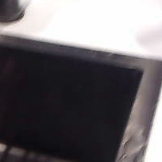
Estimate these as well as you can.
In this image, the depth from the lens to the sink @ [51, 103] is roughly 49.9 centimeters.
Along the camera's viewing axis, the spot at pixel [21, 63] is 47.2 centimeters out.
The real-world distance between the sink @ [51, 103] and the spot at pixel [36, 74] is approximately 5.0 centimeters.
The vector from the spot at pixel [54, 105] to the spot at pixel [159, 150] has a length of 19.9 centimeters.
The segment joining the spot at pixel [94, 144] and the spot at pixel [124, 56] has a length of 14.9 centimeters.
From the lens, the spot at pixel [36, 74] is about 47.6 centimeters away.
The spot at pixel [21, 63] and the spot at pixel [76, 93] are 8.2 centimeters apart.
